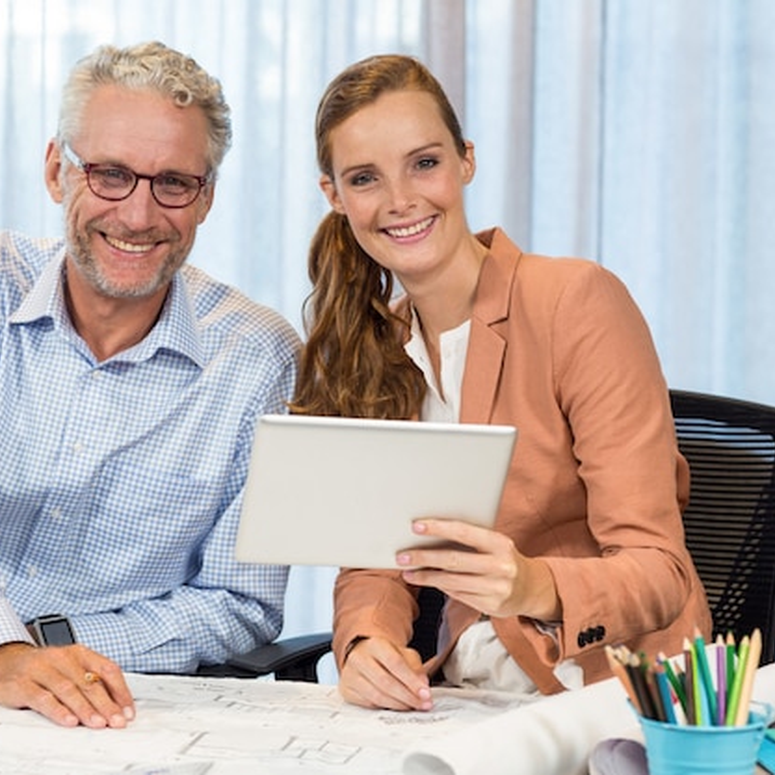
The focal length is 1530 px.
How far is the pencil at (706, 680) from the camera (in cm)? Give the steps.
Opposite edges: (698, 635), (716, 725)
True span across the line of sight: about 6.5 cm
Span in the image = sqrt((716 - 698)^2 + (725 - 635)^2) = 92 px
Distance = focal length * true span / span in the image = 1530 * 6.5 / 92 = 108.1 cm
